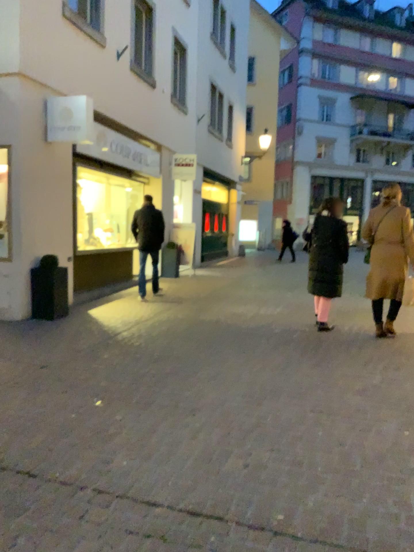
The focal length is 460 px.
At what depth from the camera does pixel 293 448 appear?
2586 millimetres

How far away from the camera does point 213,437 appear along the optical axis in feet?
9.08

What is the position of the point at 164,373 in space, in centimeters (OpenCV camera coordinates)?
(-37, 90, 402)

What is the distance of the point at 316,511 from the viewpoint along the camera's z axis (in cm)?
202

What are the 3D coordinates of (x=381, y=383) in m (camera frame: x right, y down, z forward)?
(1.36, 0.88, 3.58)

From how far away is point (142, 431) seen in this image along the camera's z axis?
2883 mm

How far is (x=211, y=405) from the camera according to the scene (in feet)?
10.7

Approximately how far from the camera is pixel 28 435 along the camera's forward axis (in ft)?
9.46

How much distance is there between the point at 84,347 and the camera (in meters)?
4.93

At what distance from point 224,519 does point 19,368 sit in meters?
2.90

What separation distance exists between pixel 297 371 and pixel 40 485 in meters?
2.33

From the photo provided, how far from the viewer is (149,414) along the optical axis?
314 centimetres

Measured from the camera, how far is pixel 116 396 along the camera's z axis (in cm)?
348

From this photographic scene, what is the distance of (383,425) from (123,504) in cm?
166

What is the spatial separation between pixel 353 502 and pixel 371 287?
10.1 feet

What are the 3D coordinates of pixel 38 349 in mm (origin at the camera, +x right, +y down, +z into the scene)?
(-1777, 843, 4891)
